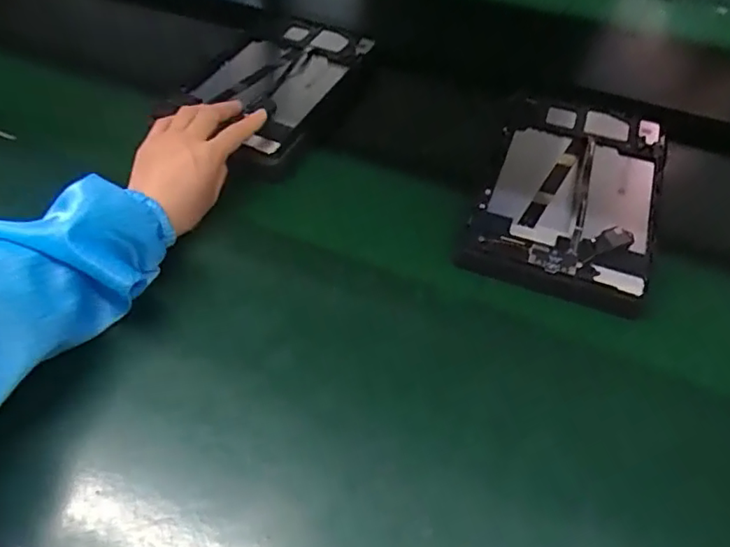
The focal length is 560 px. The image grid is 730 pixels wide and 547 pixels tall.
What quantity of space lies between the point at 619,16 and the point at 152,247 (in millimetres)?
855

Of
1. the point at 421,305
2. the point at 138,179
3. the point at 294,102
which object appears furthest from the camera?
the point at 294,102

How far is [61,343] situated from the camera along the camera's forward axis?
0.374 m

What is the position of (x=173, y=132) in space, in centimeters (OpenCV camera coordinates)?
(-16.0, -11.8, 46.4)

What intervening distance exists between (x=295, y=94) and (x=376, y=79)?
10.3 centimetres

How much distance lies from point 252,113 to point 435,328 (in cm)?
26.2

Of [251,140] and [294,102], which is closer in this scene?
[251,140]

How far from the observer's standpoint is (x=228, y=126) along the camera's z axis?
490 mm

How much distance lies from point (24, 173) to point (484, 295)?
0.536 metres

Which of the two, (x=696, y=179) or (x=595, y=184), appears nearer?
(x=595, y=184)

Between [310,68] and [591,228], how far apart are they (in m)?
0.345

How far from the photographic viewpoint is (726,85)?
1.051 metres

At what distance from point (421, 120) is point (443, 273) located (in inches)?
11.68

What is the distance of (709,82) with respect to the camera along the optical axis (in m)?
1.047

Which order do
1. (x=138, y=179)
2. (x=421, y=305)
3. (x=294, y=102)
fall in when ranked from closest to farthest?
1. (x=421, y=305)
2. (x=138, y=179)
3. (x=294, y=102)

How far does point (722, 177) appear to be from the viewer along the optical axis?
2.011 ft

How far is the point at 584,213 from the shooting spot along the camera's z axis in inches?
18.21

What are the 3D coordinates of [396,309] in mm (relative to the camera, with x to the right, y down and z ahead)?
(25, 28, 435)

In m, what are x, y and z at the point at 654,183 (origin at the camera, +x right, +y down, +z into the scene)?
(0.265, -0.083, 0.508)

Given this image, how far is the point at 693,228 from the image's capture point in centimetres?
64.8

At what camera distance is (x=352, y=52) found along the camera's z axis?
0.647 metres

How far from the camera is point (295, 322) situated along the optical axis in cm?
41.2

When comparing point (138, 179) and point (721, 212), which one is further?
point (721, 212)
